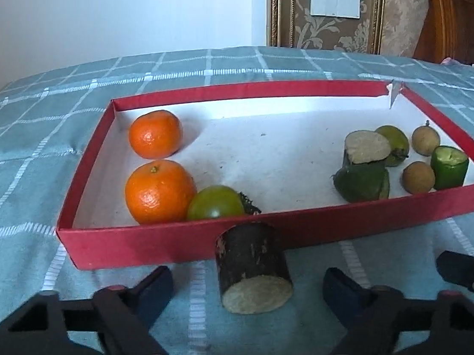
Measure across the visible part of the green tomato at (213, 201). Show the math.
Physical size ≈ 2.7 cm
Opposite edges: (190, 204), (241, 198)
Apparent size = √((241 - 190)² + (204 - 198)²) = 51 px
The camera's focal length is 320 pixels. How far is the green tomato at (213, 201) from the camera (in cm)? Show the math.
Distance = focal length · physical size / apparent size = 320 · 2.7 / 51 = 16.9 cm
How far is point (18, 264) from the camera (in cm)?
16.2
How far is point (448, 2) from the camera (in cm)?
80.6
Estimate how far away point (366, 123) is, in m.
0.308
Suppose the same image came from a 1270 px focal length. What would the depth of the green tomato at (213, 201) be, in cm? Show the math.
Distance = focal length · physical size / apparent size = 1270 · 2.7 / 51 = 67.2 cm
